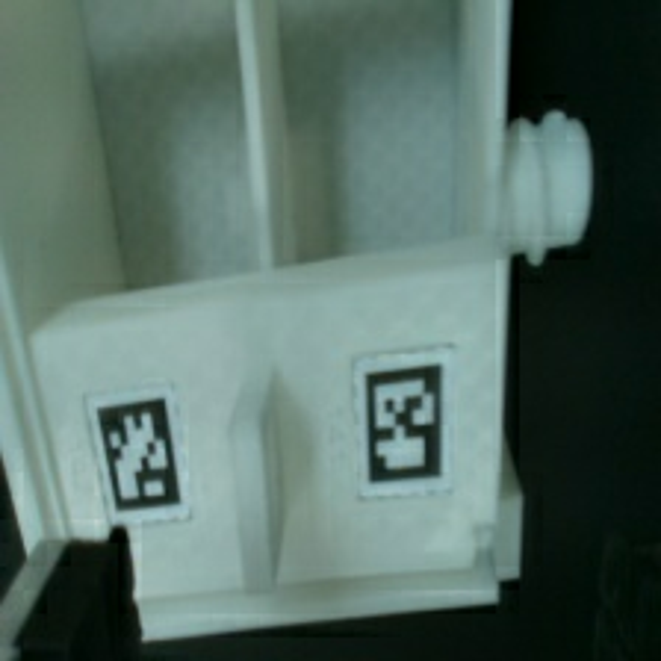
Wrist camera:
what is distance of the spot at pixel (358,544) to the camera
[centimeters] 13.3
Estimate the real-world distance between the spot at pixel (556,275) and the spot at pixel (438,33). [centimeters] 6.7
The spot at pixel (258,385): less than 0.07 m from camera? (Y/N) N.
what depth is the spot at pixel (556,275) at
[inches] 6.8
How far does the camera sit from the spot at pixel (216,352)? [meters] 0.121
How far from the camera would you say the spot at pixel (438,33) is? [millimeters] 152
